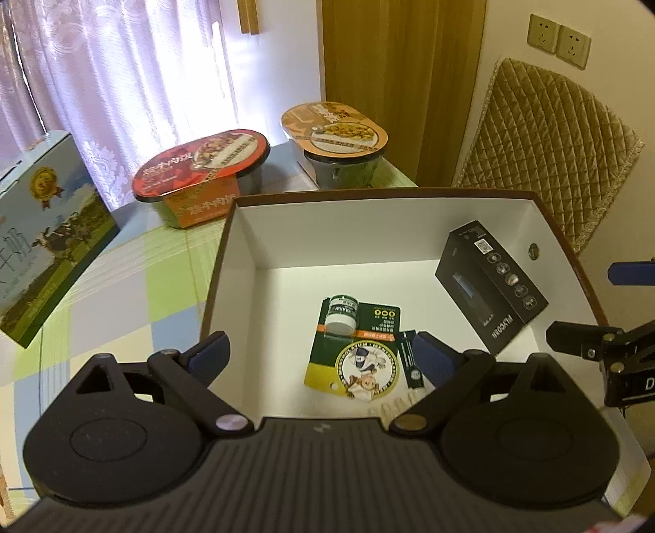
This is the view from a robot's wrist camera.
Q1. I want to know how far the spot at (219, 43) is from the camera. Roughly is fine.
A1. That's 957 mm.

Q2. Camera-to-green salve card at pixel (360, 349) range? Roughly is fine.
A2. It's roughly 307 mm from the lens.

Q3. Not the pixel distance, the real one: how far is the green salve card at pixel (360, 349) from the spot at (239, 313)? Roughly is fine.
A3. Somewhere around 130 mm.

Q4. How far is the spot at (197, 365) from where the picture was taken? Roughly is fine.
A4. Estimated at 97 mm.

